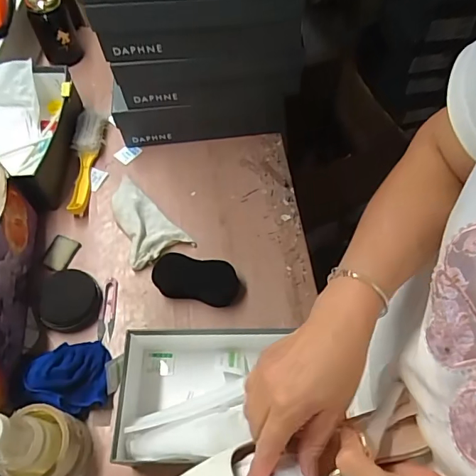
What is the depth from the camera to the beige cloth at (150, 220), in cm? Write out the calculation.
Edges: (124, 175), (160, 255)
Actual size across the view ≈ 14.8 cm
Size in pixels = √((160 - 124)² + (255 - 175)²) = 88 px
Focal length ≈ 450 px
Distance from the camera = focal length · actual size / size in pixels = 450 · 14.8 / 88 = 75.7 cm
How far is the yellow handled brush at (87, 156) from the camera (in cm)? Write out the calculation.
Edges: (95, 110), (72, 215)
Actual size across the view ≈ 19.5 cm
Size in pixels = √((95 - 72)² + (215 - 110)²) = 107 px
Distance from the camera = focal length · actual size / size in pixels = 450 · 19.5 / 107 = 82.0 cm
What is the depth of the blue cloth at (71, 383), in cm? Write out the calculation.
Edges: (22, 380), (106, 380)
Actual size across the view ≈ 11.7 cm
Size in pixels = 106 - 22 = 84 px
Distance from the camera = focal length · actual size / size in pixels = 450 · 11.7 / 84 = 62.7 cm
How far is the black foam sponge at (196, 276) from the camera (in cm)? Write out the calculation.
Edges: (151, 272), (242, 287)
Actual size across the view ≈ 14.2 cm
Size in pixels = √((242 - 151)² + (287 - 272)²) = 92 px
Distance from the camera = focal length · actual size / size in pixels = 450 · 14.2 / 92 = 69.5 cm
